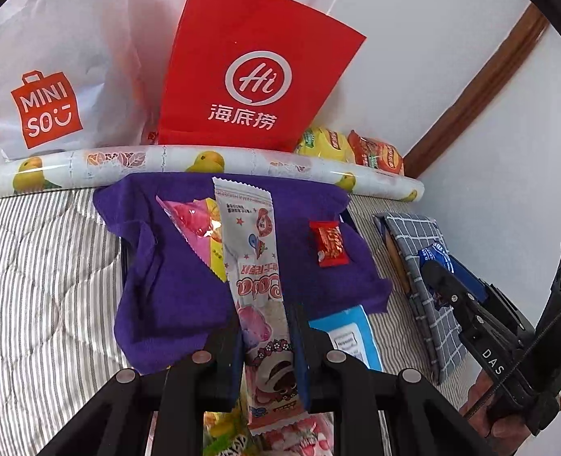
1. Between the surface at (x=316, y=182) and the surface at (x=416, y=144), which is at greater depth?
the surface at (x=416, y=144)
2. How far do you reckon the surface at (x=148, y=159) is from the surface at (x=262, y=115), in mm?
169 millimetres
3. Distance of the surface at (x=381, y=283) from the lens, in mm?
337 millimetres
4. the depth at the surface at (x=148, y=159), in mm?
265 millimetres
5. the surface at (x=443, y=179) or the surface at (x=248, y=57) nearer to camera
the surface at (x=248, y=57)
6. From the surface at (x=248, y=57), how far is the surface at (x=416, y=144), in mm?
622 millimetres
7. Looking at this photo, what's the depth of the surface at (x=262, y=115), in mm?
332 millimetres
